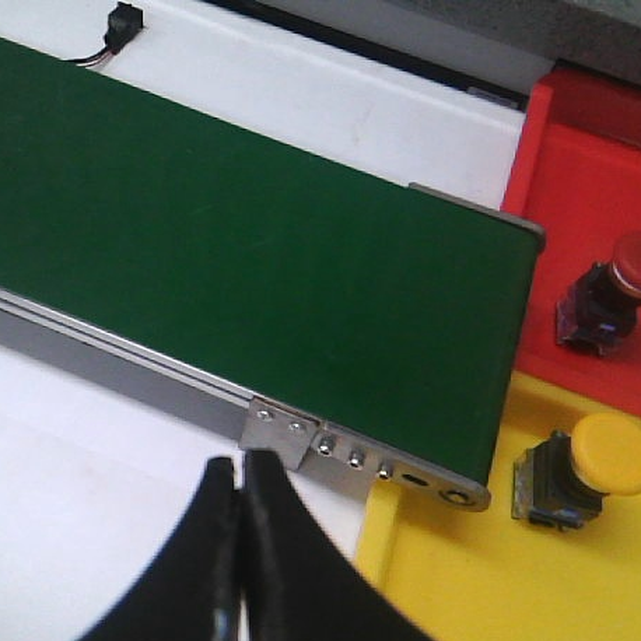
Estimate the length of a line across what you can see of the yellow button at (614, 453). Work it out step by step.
True size ≈ 3.5 cm
Endpoints: (614, 414), (614, 493)
Apparent size = 493 − 414 = 79 px
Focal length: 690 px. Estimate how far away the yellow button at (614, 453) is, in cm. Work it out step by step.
Distance from the camera = focal length × true size ÷ apparent size = 690 × 3.5 ÷ 79 = 30.6 cm
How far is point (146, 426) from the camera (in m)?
0.376
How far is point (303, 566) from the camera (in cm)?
8.0
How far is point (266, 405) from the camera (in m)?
0.317
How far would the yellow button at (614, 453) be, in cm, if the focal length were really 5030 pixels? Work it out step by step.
Distance from the camera = focal length × true size ÷ apparent size = 5030 × 3.5 ÷ 79 = 222.8 cm
